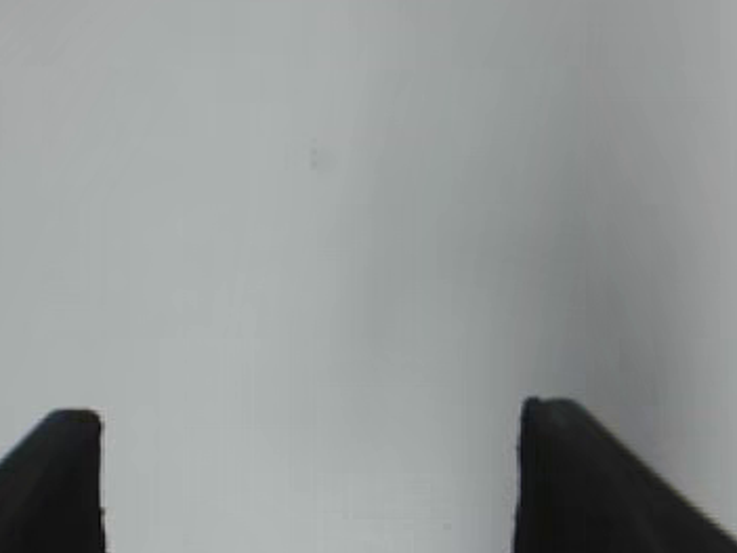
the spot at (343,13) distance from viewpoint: 15.5 in.
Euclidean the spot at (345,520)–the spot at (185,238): 4.7 in.
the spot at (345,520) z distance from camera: 14.7 in.
